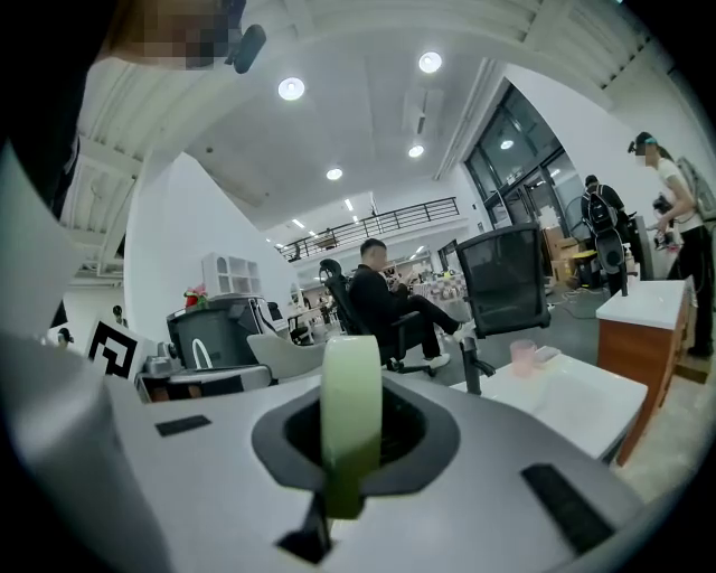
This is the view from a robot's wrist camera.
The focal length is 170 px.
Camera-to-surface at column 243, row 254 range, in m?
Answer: The camera is separated from the surface at column 243, row 254 by 2.72 m.
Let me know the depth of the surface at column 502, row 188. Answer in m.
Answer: The surface at column 502, row 188 has a depth from the camera of 3.46 m.
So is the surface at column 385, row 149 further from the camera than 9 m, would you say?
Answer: No
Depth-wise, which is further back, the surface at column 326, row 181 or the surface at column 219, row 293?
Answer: Of the pair the surface at column 326, row 181 and the surface at column 219, row 293, the one farther out is the surface at column 326, row 181.
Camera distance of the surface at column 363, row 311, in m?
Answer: The surface at column 363, row 311 has a depth from the camera of 1.09 m.
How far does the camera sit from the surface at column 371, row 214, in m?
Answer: The surface at column 371, row 214 appears at a camera distance of 6.72 m.
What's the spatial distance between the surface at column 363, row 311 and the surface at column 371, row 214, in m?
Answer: The Euclidean distance from the surface at column 363, row 311 to the surface at column 371, row 214 measures 6.48 m.
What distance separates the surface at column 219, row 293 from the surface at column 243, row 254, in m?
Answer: The surface at column 219, row 293 and the surface at column 243, row 254 are 1.13 m apart.
